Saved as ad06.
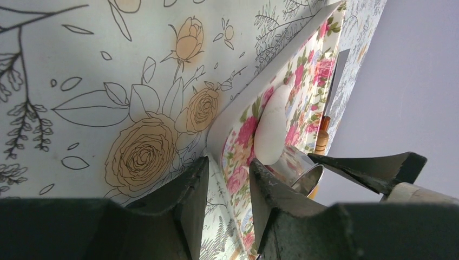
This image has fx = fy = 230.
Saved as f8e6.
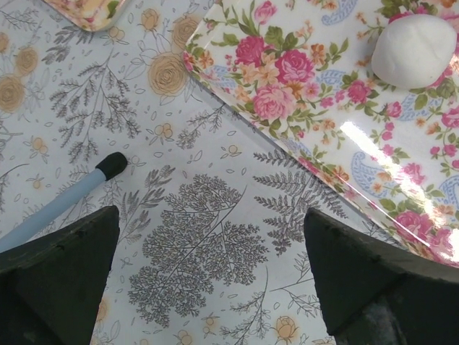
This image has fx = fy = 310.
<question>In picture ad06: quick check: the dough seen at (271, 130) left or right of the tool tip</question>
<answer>right</answer>
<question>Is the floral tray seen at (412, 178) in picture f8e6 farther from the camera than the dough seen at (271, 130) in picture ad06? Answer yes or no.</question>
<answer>yes</answer>
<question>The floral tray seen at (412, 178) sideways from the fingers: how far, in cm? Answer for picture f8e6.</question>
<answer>15.7 centimetres right</answer>
